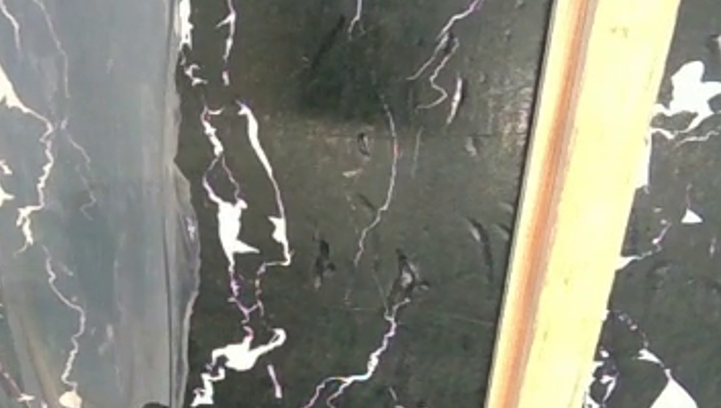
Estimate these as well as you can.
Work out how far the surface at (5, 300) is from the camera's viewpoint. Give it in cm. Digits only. 24.1
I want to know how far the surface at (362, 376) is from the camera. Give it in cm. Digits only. 24.3
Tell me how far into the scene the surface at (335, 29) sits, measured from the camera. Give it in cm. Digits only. 20.6
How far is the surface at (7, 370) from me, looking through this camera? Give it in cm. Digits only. 25.1
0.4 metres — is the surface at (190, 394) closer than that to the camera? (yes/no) yes
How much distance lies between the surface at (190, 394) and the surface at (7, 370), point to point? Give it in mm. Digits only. 57
